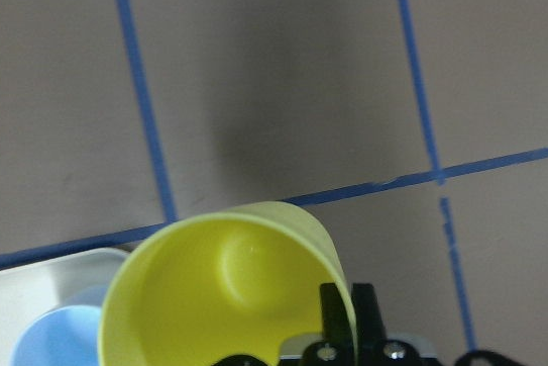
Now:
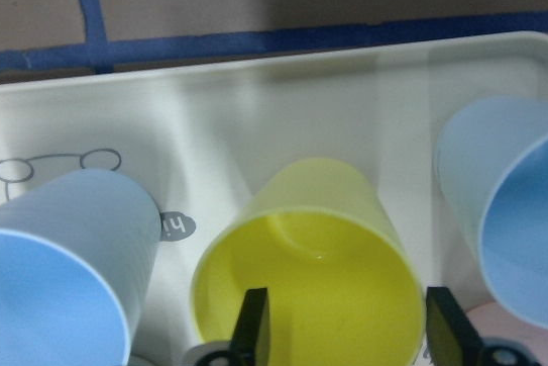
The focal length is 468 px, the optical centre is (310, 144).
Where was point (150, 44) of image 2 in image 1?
out of view
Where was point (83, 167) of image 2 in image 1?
out of view
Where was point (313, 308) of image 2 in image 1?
out of view
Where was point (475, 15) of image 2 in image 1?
[2, 259]
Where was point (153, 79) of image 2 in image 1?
out of view
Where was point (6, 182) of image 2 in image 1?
out of view
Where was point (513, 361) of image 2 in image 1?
on the gripper
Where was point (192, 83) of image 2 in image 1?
out of view
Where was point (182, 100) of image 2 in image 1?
out of view
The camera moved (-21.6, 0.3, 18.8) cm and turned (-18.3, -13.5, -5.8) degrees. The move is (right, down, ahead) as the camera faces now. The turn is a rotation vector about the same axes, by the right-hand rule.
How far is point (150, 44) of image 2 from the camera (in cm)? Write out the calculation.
Match in image 1: out of view, so can't triangulate
Estimated depth ≈ 20.7 cm
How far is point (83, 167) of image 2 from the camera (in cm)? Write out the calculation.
Match in image 1: out of view, so can't triangulate
Estimated depth ≈ 22.1 cm
